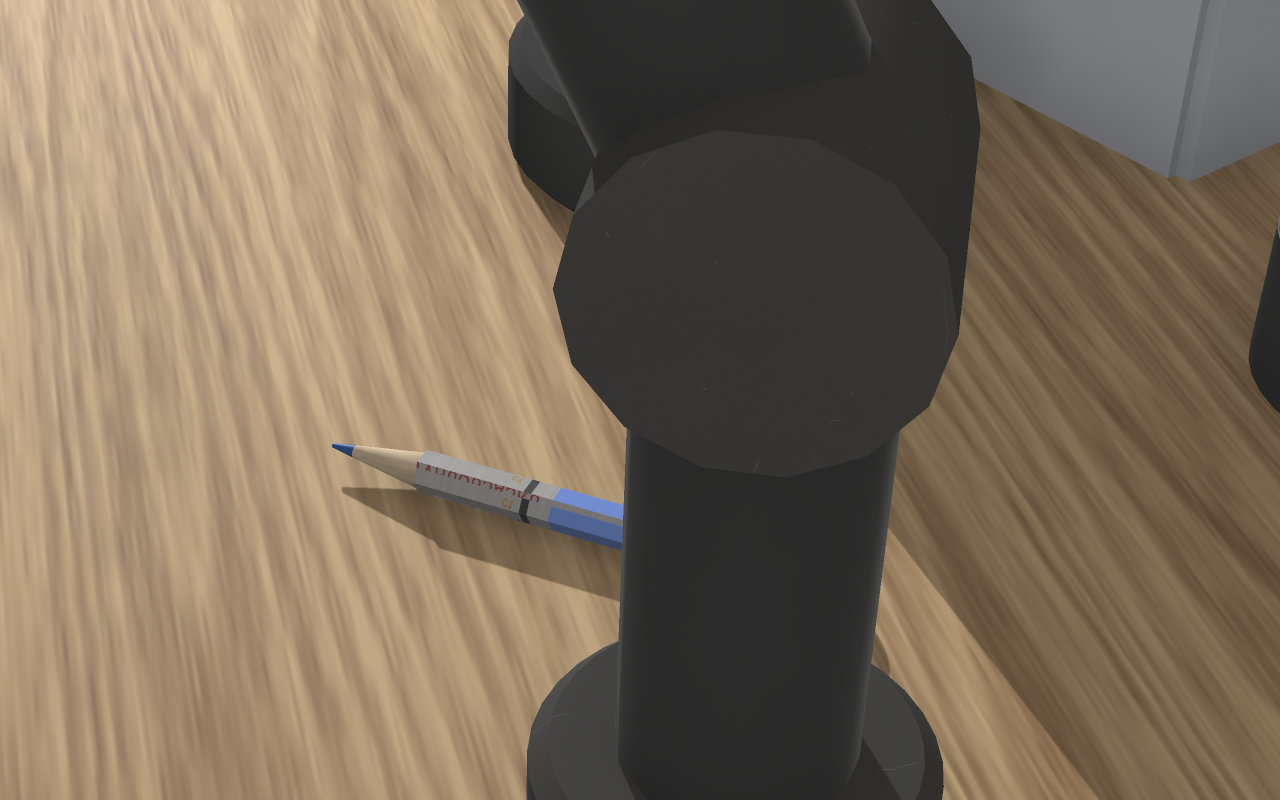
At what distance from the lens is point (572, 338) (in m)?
0.34

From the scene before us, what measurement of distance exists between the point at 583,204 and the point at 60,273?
0.33 metres

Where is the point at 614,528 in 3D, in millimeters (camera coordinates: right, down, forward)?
(-6, 30, 521)

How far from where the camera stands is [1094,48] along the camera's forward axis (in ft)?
2.25

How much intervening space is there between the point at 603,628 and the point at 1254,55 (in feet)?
0.97

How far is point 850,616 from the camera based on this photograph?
1.269 ft

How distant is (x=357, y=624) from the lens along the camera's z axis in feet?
1.65

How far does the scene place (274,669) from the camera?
48.8cm

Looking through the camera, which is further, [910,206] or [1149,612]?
[1149,612]

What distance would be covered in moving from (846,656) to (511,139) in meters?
0.31

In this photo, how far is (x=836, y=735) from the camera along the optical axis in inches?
15.85

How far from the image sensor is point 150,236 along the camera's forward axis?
634 millimetres

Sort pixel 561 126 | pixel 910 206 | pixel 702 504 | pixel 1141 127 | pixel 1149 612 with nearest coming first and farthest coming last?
pixel 910 206 < pixel 702 504 < pixel 1149 612 < pixel 561 126 < pixel 1141 127

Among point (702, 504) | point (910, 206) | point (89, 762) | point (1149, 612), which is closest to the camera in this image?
point (910, 206)

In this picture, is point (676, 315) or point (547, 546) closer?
point (676, 315)

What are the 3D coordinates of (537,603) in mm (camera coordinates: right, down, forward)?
(-23, 46, 510)

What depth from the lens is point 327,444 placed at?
55.6 centimetres

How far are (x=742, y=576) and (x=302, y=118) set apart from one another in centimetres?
36.1

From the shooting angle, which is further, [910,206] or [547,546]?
[547,546]

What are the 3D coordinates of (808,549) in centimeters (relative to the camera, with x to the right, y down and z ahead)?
(2.8, 2.5, 37.1)

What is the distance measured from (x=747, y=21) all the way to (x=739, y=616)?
0.349 ft

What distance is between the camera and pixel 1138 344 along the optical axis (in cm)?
60.6

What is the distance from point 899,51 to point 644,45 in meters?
0.05
